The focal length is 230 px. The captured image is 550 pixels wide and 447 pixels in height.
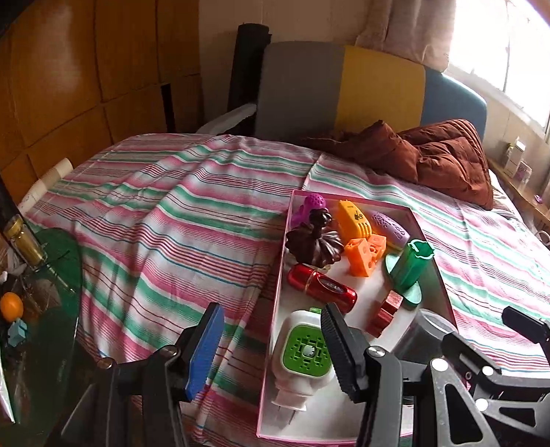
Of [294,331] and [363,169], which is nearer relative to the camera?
[294,331]

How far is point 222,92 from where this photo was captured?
4.068ft

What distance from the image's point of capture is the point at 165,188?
38.3 cm

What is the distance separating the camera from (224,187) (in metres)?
0.385

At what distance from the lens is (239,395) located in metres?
0.145

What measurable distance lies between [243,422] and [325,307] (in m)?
0.128

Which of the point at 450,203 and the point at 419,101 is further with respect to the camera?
the point at 419,101

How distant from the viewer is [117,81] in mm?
641

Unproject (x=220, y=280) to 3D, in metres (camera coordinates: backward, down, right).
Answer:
(-0.239, 0.062, -0.060)

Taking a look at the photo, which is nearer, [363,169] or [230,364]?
[230,364]

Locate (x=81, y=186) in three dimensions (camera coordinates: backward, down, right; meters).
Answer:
(-0.425, -0.114, -0.500)

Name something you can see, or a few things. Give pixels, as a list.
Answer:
- green glass side table [44, 284]

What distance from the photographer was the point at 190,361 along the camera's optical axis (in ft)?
0.206

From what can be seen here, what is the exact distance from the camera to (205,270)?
0.821ft

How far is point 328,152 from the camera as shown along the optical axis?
0.505 metres

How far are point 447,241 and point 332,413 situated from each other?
0.332 metres

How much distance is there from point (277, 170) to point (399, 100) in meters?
0.769

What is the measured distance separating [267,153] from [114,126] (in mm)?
759
